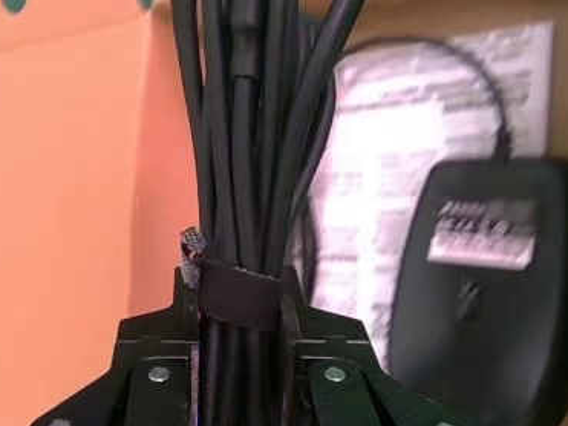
If you stretched a string from the point at (562, 52) straight to the mouse at (490, 299), how long would it be?
A) 3.3 inches B) 1.6 inches

A) 3.3 inches

what is distance between the point at (357, 80) and the point at (161, 135)
A) 4.2 inches B) 2.2 inches

A) 4.2 inches

The point at (161, 135) nearer to the lens than the mouse at (490, 299)?
A) No B) Yes

A) No

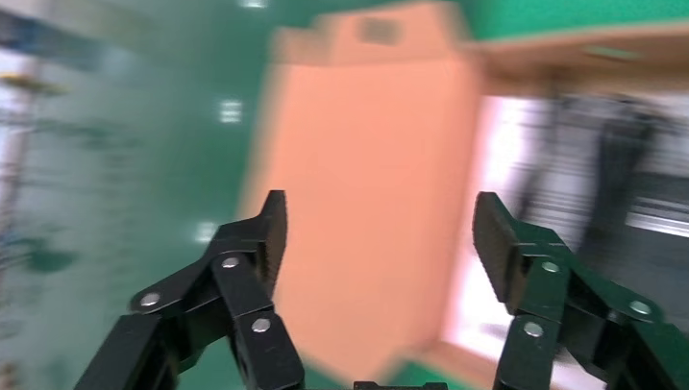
If you stretched a string from the lid at (372, 146) straight to the point at (97, 373), how long would it be?
A) 8.8 inches B) 14.9 inches C) 42.9 inches D) 25.3 inches

B) 14.9 inches

what is distance between the point at (417, 215) and the point at (594, 22)
A) 13.1 inches B) 8.4 inches

B) 8.4 inches

The point at (594, 22) nearer to the lens than the lid at (372, 146)?
A) No B) Yes

B) Yes

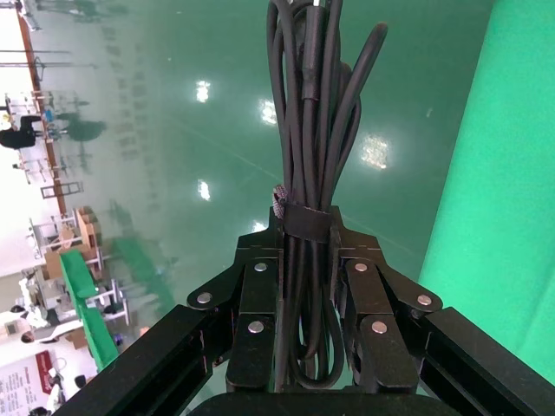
If you stretched a string from the point at (331, 137) straight to the point at (554, 41), how long would it be?
A) 17.9 inches B) 10.4 inches

B) 10.4 inches

what is distance between the point at (257, 383) and the point at (492, 245)
A) 145.0 inches B) 30.2 inches C) 66.1 inches D) 13.8 inches

D) 13.8 inches

The point at (331, 137) nearer to the lens than the point at (539, 124)?
A) No B) Yes

B) Yes

